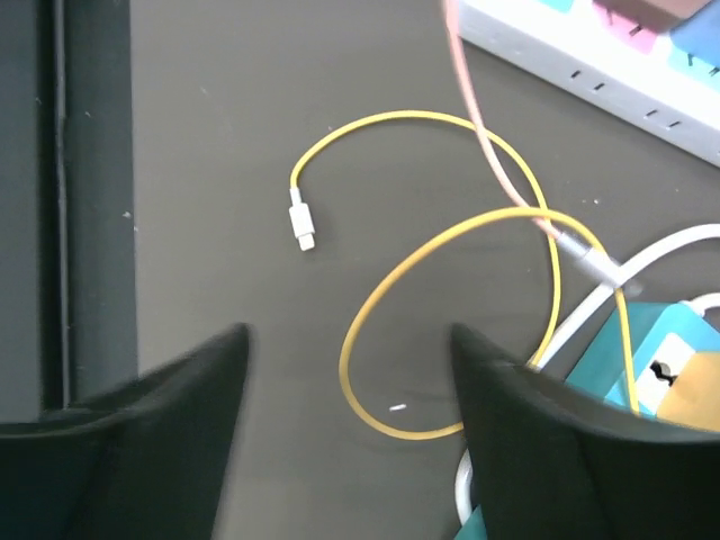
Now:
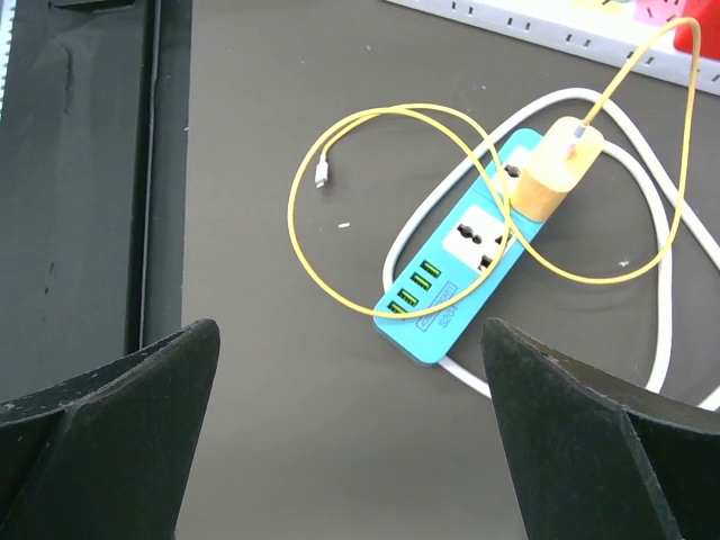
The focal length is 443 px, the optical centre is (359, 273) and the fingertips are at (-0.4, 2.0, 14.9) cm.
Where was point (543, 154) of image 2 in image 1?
out of view
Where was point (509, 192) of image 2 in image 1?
[655, 404]
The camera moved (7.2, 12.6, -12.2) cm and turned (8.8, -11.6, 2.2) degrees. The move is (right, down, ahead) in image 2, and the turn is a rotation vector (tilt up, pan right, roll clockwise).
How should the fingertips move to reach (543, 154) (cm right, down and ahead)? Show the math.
Same point in image 1: out of view, so can't triangulate
Depth ≈ 22.6 cm
Right of the camera = (x - centre x) × depth / focal length = (543 - 359) × 22.6 / 443 = 9.4 cm
Down from the camera = (y - centre y) × depth / focal length = (154 - 273) × 22.6 / 443 = -6.1 cm
Offset = (right, down, depth) - fingertips = (9.4, -6.1, 22.6) - (-0.4, 2.0, 14.9) = (9.8, -8.1, 7.7) cm
If I closed now, would that point be between the fingertips? no
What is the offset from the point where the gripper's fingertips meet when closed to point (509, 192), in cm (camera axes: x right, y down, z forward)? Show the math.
Same point in image 1: (655, 404)
Lens distortion: small
With the camera's turn undone = (655, 404) rotated by (-8.8, 11.6, -2.2) degrees = (843, 500)
Shift in x = 843 - 509 = 334 px
Pixels from centre = 843 - 359 = 484 px
Depth = (focal length × move right - pixels from centre × move ahead) / shift = (443 × 7.2 - 484 × (-12.2)) / 334 = (3189.6 - (-5904.8)) / 334 = 9094.4 / 334 = 27.2 cm
Right of the camera = (x - centre x) × depth / focal length = (509 - 359) × 27.2 / 443 = 9.2 cm
Down from the camera = (y - centre y) × depth / focal length = (192 - 273) × 27.2 / 443 = -5.0 cm
Offset = (right, down, depth) - fingertips = (9.2, -5.0, 27.2) - (-0.4, 2.0, 14.9) = (9.6, -7.0, 12.3) cm
If I closed now, would that point be between the fingertips? no
